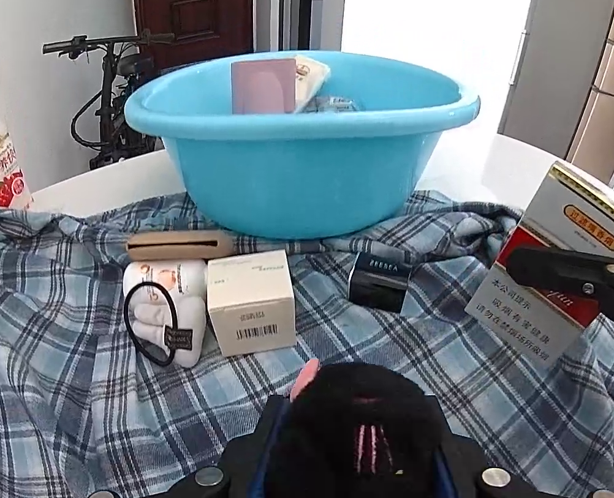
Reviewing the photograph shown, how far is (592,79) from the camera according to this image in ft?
3.778

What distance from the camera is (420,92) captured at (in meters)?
0.364

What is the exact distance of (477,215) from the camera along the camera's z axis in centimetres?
29.0

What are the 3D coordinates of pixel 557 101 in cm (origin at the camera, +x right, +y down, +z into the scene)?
(112.4, -75.1, 137.9)

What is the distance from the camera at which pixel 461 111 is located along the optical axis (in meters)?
0.230

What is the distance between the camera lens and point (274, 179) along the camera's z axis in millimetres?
244

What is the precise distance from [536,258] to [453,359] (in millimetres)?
125

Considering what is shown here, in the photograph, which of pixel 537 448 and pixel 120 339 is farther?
pixel 120 339

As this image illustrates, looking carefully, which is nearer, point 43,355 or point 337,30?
point 43,355

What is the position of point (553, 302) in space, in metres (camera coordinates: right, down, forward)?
(0.110, 0.021, 0.141)

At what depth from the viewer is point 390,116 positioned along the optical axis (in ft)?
0.658

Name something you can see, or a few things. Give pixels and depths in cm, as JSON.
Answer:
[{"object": "tan case", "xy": [175, 247], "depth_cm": 23.8}, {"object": "black plush toy", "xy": [360, 451], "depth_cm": 7.8}, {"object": "carton", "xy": [526, 314], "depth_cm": 15.3}, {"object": "blue basin", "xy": [293, 169], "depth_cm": 23.6}, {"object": "white box", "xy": [250, 302], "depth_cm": 21.0}, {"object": "black box", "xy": [380, 279], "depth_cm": 25.1}]

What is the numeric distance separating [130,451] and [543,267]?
236 mm

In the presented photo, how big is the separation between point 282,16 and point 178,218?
3071 millimetres

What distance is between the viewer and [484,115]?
5.848 ft

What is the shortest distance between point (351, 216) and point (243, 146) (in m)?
0.102

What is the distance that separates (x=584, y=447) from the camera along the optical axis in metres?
0.169

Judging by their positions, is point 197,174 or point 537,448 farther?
point 197,174
